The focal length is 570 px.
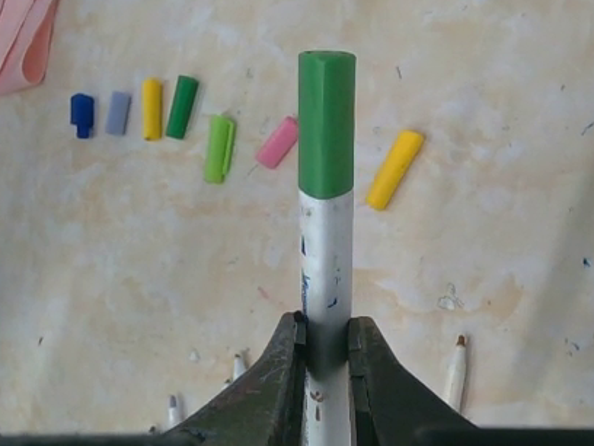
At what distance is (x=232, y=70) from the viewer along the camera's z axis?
0.37 meters

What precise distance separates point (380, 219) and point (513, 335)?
8.7cm

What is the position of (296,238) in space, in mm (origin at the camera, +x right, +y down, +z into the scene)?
(0, 9, 319)

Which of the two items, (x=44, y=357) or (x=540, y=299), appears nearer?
(x=540, y=299)

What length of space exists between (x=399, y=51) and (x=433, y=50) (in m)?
0.02

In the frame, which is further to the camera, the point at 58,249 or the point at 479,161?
the point at 58,249

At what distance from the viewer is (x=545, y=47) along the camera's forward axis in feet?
0.81

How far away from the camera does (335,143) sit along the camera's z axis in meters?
0.12

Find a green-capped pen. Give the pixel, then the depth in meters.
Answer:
(322, 229), 0.129 meters

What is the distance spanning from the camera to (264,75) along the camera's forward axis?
1.153ft

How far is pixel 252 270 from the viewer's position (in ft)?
1.10

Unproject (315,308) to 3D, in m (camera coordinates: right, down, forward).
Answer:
(0.005, 0.021, 0.138)

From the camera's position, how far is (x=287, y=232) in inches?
12.72

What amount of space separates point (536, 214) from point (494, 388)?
0.08m

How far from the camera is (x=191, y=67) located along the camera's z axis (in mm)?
394

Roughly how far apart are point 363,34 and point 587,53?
119mm

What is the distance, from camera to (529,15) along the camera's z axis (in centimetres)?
25.3

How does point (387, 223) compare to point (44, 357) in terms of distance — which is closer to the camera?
point (387, 223)
